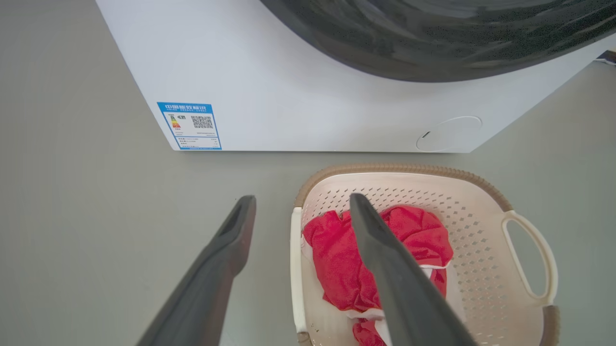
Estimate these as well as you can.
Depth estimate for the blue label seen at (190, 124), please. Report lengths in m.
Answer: 0.33 m
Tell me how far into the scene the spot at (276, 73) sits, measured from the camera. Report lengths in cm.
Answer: 25 cm
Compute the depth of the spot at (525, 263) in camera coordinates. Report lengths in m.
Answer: 0.41 m
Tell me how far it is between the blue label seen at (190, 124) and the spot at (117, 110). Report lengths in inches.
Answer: 8 in
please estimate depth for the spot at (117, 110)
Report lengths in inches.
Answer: 17 in
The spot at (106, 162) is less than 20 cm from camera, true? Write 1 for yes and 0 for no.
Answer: 0
